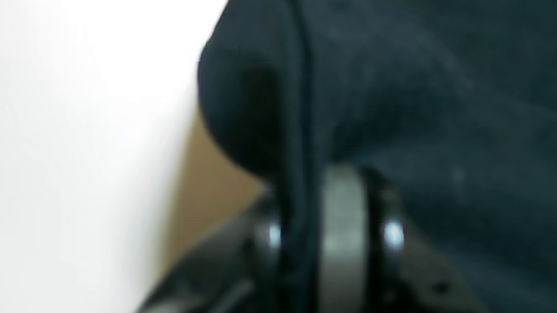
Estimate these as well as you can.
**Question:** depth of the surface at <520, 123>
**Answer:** 19.4 centimetres

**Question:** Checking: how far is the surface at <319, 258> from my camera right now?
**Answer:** 9.6 centimetres

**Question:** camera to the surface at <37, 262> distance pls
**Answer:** 21.2 centimetres

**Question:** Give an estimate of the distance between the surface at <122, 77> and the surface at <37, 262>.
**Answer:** 7.9 centimetres

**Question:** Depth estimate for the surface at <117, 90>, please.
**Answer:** 22.8 centimetres

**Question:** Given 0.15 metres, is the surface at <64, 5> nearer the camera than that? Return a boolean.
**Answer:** False

